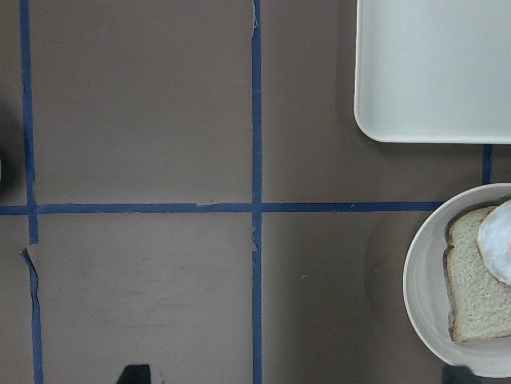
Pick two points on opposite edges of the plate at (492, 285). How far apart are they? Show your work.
Real span ~ 19.7 cm
Edges: (492, 184), (492, 377)
Span in the image = 377 - 184 = 193 px
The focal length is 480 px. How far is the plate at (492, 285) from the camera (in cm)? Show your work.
Depth = focal length * real span / span in the image = 480 * 19.7 / 193 = 49.0 cm
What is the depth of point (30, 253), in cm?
51.0
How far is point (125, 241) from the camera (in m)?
0.507
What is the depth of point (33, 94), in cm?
49.7
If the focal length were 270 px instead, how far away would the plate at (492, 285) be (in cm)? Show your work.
Depth = focal length * real span / span in the image = 270 * 19.7 / 193 = 27.6 cm
